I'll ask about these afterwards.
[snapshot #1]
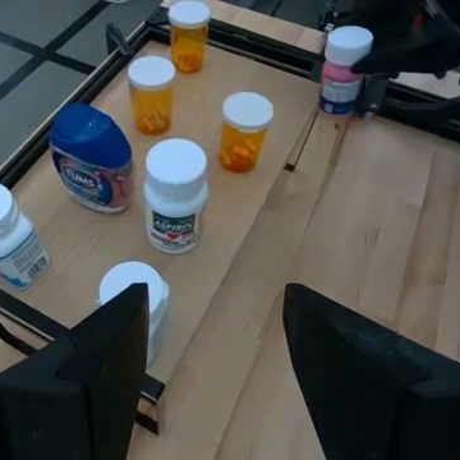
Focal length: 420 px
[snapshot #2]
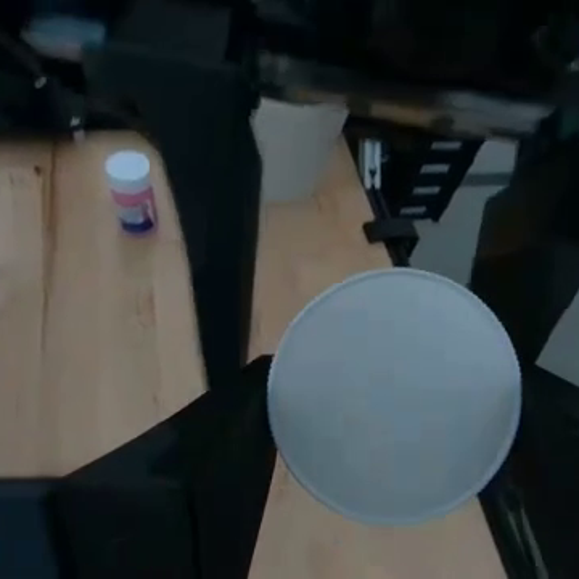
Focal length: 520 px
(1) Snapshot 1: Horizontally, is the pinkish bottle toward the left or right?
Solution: right
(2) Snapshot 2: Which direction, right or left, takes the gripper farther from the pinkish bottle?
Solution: right
